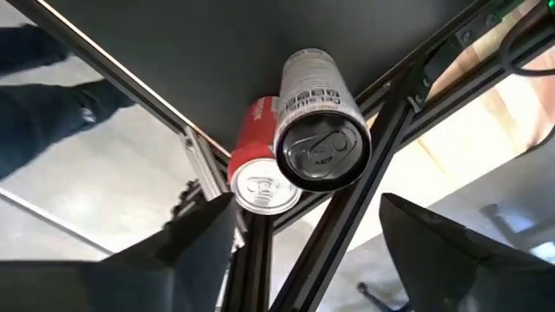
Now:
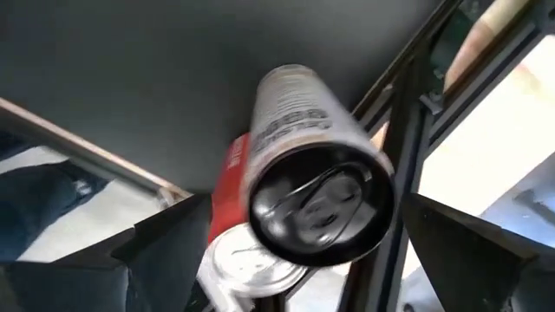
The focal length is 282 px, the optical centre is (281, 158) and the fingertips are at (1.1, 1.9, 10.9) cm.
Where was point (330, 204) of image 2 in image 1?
[329, 150]
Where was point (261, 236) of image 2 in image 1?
[280, 164]
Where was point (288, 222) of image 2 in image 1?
[298, 160]
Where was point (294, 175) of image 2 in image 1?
[311, 128]
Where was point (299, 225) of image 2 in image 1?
[307, 160]
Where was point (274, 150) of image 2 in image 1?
[303, 110]
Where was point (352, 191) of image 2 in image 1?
[345, 145]
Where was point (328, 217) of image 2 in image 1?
[326, 158]
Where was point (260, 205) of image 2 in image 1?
[286, 142]
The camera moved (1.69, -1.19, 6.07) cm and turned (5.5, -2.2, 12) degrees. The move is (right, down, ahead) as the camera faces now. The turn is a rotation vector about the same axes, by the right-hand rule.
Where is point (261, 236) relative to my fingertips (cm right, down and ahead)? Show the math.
Match in image 1: (280, 164)
Lens distortion: small
With the camera's turn undone = (280, 164) rotated by (-5.5, 2.2, -12) degrees = (295, 190)
Disparity in y = 190 - 236 = -46 px
Pixels from centre = 190 - 158 = 32 px
Depth = (focal length * move down - pixels from centre * move ahead) / disparity = (282 * (-1.19) - 32 * 6.07) / (-46) = (-335.58 - 194.24) / (-46) = -529.82 / (-46) = 11.5 cm
Right of the camera = (x - centre x) * depth / focal length = (261 - 281) * 11.5 / 282 = -0.8 cm
Down from the camera = (y - centre y) * depth / focal length = (236 - 158) * 11.5 / 282 = 3.2 cm
Offset = (right, down, depth) - fingertips = (-0.8, 3.2, 11.5) - (1.1, 1.9, 10.9) = (-1.9, 1.3, 0.6) cm
If I closed now, would that point be between the fingertips? maybe
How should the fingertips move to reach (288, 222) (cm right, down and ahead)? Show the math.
Match in image 1: (298, 160)
Lens distortion: small
With the camera's turn undone = (298, 160) rotated by (-5.5, 2.2, -12) degrees = (312, 182)
Disparity in y = 182 - 222 = -40 px
Pixels from centre = 182 - 158 = 24 px
Depth = (focal length * move down - pixels from centre * move ahead) / disparity = (282 * (-1.19) - 24 * 6.07) / (-40) = (-335.58 - 145.68) / (-40) = -481.26 / (-40) = 12.0 cm
Right of the camera = (x - centre x) * depth / focal length = (288 - 281) * 12.0 / 282 = 0.3 cm
Down from the camera = (y - centre y) * depth / focal length = (222 - 158) * 12.0 / 282 = 2.7 cm
Offset = (right, down, depth) - fingertips = (0.3, 2.7, 12.0) - (1.1, 1.9, 10.9) = (-0.8, 0.8, 1.1) cm
If I closed now, would that point be between the fingertips? maybe
